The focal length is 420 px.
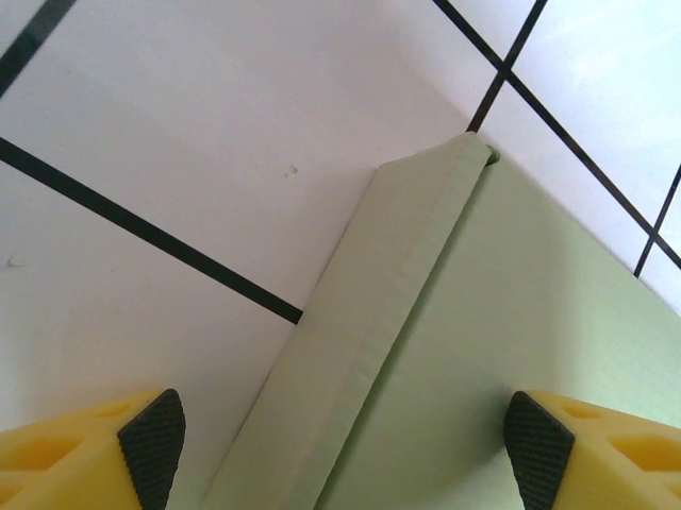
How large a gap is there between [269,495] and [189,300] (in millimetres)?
46

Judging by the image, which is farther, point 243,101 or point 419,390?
point 243,101

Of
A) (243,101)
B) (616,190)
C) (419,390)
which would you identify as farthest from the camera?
(616,190)

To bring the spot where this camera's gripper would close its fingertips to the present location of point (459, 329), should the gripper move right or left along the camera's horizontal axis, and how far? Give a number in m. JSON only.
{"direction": "right", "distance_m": 0.023}

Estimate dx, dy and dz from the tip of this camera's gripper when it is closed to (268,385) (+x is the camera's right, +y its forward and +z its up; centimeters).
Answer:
(-1.9, 1.2, 0.2)

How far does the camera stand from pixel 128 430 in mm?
73

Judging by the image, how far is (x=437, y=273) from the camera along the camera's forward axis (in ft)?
0.268

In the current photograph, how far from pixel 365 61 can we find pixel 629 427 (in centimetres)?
10.3

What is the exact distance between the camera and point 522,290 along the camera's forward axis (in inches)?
3.56

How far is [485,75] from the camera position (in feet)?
0.431

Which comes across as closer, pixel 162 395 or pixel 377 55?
pixel 162 395

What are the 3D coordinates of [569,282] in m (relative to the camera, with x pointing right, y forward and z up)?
(0.053, 0.097, -0.006)

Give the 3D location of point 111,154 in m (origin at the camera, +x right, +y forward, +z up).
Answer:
(-0.050, 0.091, 0.022)

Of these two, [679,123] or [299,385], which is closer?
[299,385]

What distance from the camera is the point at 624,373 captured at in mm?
107

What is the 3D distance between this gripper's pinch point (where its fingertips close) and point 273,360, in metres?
0.025

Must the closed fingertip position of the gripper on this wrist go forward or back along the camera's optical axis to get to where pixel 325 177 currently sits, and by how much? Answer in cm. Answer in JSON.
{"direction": "forward", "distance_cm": 1.8}

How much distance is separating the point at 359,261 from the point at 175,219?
44 millimetres

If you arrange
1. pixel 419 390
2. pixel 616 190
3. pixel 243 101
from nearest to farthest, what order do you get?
pixel 419 390 → pixel 243 101 → pixel 616 190

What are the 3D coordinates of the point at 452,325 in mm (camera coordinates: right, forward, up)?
(23, 84, -14)

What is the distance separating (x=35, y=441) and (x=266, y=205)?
2.58 inches

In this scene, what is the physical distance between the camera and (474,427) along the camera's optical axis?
8.8 cm

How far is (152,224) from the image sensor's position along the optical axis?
0.095 meters

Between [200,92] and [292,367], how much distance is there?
6.8 cm

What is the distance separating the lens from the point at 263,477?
8.3 centimetres

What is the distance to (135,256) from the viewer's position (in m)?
0.094

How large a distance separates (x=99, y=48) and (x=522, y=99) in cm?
12.3
